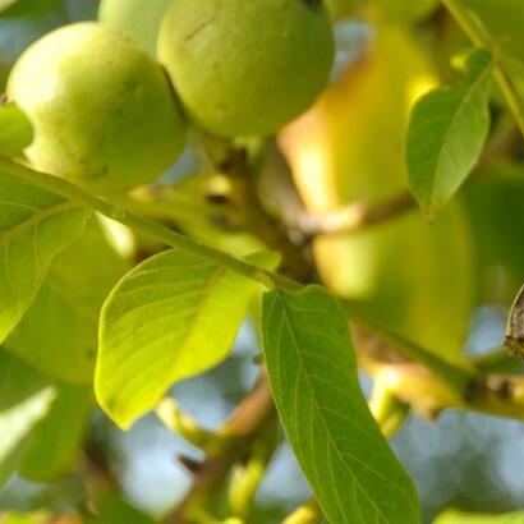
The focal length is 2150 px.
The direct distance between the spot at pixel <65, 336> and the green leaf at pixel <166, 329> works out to 4.8 centimeters.
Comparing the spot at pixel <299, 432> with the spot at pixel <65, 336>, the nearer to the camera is the spot at pixel <299, 432>.
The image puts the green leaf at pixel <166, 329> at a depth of 52.7 centimeters.
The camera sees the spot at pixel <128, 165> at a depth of 52.0 centimeters.
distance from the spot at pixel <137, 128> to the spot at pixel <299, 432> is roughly 8.9 centimeters
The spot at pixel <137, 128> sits 51.7 centimeters from the camera.
